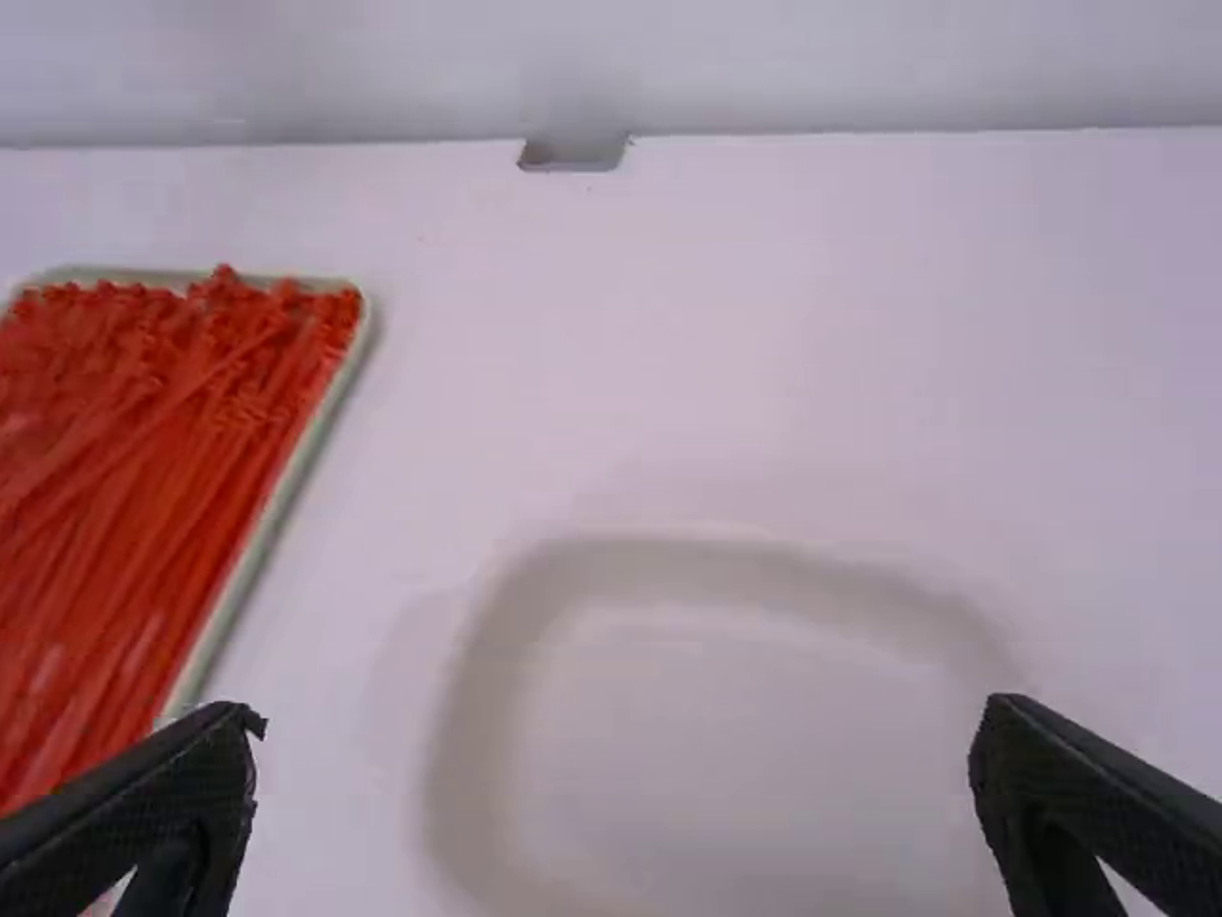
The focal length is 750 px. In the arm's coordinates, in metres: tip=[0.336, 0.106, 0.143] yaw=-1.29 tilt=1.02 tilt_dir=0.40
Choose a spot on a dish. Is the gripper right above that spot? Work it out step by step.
Dish: pixel (726, 707)
Where the gripper would land: (727, 858)
Error right in the image ≈ 0.003 m
Error up in the image ≈ 0.048 m
Image right, in the arm's axes = (cos(yaw), sin(yaw)) = (cos(-1.29), sin(-1.29)) = (0.277, -0.961)
Image up, in the arm's axes = (-sin(yaw), cos(yaw)) = (0.961, 0.277)
Move = error right × image right + error up × image up = 0.003 × (0.277, -0.961) + 0.048 × (0.961, 0.277) = (0.047, 0.010) m
New position = tip + move = (0.336, 0.106) + (0.047, 0.010) = (0.383, 0.116) m
Distance to move = √(0.047² + 0.010²) = 0.048 m
Lined up (within 0.02 m)? 0.048 ≥ 0.02, so no
